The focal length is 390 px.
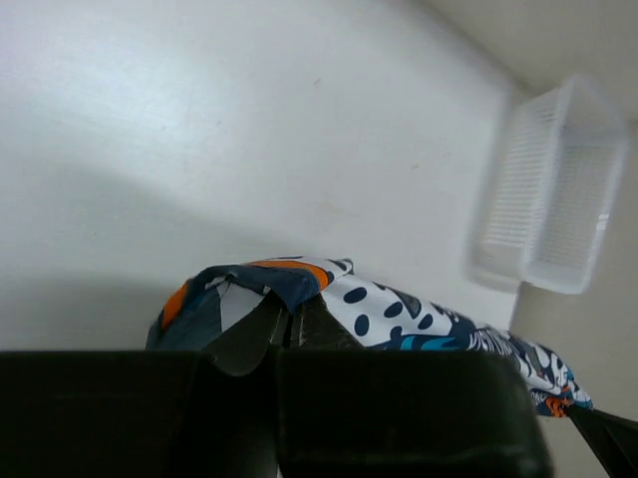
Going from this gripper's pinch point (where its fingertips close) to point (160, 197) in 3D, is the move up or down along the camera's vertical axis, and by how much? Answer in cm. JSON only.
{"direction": "up", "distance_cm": 6.5}

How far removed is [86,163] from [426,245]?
49.9 cm

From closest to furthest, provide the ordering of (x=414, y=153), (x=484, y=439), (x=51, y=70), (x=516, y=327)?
(x=484, y=439) < (x=51, y=70) < (x=414, y=153) < (x=516, y=327)

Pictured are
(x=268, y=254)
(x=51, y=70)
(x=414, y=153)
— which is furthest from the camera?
(x=414, y=153)

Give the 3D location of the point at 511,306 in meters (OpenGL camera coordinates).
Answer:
(0.423, -0.134, -0.829)

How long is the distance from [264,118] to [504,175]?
0.468 meters

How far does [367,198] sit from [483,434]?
0.546 m

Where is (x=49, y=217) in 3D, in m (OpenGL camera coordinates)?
(-0.245, 0.024, -0.356)

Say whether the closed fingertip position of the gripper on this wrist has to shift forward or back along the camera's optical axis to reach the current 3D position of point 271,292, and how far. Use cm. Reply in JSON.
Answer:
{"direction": "back", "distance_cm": 2.6}

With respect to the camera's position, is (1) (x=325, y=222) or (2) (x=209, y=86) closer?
(2) (x=209, y=86)

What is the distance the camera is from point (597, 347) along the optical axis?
738 millimetres

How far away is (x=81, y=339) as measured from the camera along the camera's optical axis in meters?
0.386

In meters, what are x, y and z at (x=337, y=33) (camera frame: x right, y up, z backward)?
(0.031, 0.273, -0.502)

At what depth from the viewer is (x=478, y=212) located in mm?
715

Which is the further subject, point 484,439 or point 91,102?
point 91,102

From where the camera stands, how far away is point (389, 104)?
1.854ft

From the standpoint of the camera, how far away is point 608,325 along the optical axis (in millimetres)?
730

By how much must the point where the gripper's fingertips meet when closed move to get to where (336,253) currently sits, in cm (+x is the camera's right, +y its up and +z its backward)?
(3.8, 0.2, -39.9)

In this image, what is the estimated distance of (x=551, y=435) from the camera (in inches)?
30.44

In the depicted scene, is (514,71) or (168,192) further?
(514,71)

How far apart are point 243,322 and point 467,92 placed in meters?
0.681

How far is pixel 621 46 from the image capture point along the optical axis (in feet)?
1.723

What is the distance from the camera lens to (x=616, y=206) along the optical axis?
747mm

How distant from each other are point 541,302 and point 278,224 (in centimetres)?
64.7

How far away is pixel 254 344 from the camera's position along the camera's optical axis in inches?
3.31

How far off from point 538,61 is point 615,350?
537 mm

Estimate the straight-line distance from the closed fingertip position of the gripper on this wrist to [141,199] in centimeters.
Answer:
30.8
